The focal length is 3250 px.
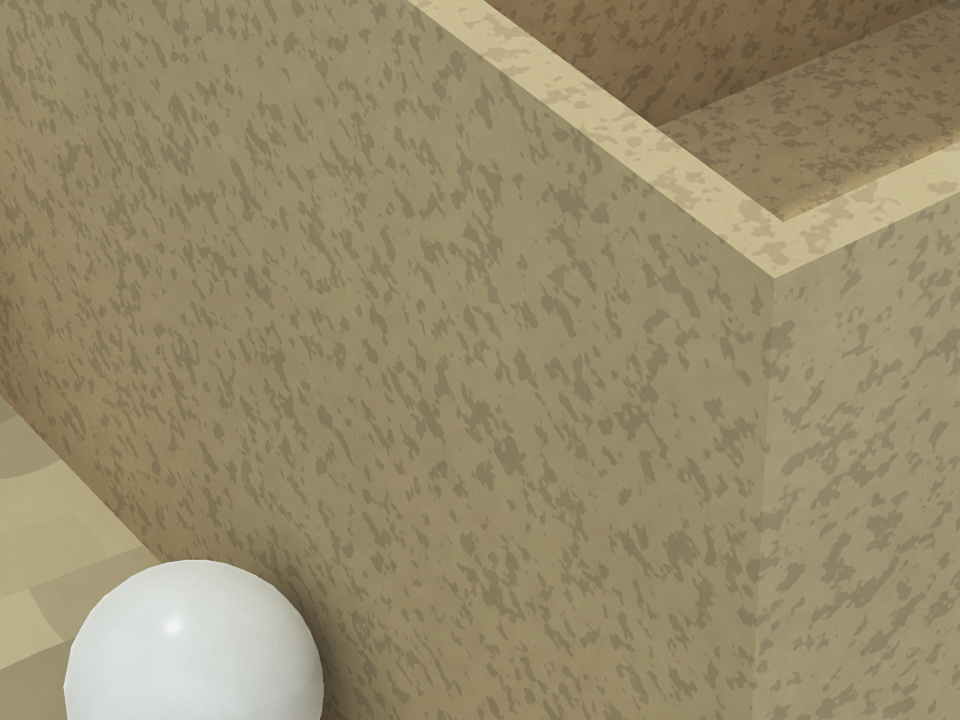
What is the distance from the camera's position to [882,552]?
56.9 centimetres

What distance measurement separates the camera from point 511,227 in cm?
57.6

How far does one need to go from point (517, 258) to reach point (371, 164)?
0.155 ft

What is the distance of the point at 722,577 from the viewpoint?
56.1 centimetres

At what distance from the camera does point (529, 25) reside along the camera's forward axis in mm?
872

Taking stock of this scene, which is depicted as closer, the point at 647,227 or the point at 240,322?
the point at 647,227

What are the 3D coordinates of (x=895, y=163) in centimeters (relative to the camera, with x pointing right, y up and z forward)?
(11.6, 5.5, 90.8)

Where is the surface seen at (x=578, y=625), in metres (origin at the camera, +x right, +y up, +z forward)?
(0.019, -0.050, 0.613)

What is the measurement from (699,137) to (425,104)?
0.34m

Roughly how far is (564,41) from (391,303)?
270 millimetres

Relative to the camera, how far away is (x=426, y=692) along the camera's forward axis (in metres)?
0.69

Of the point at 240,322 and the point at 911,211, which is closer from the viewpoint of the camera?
the point at 911,211

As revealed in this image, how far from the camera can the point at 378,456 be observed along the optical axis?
65.9cm

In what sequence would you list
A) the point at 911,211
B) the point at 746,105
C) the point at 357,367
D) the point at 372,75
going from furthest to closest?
the point at 746,105
the point at 357,367
the point at 372,75
the point at 911,211

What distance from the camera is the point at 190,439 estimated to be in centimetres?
74.1

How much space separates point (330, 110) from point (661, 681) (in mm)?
125

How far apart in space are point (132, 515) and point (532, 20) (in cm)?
18.1

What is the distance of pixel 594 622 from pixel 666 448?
60 mm

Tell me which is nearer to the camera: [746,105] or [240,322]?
[240,322]

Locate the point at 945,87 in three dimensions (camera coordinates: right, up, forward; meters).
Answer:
(0.134, 0.079, 0.937)

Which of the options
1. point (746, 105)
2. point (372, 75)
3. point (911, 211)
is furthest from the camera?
point (746, 105)

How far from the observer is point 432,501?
2.120ft

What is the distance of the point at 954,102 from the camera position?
3.056 feet
